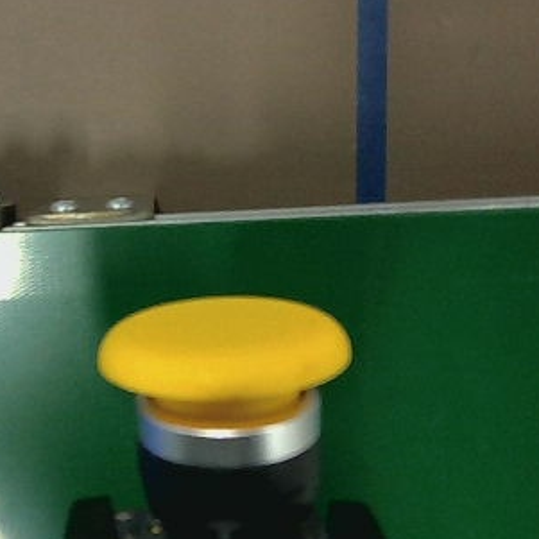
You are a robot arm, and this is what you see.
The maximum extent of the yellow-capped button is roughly 0.04 meters.
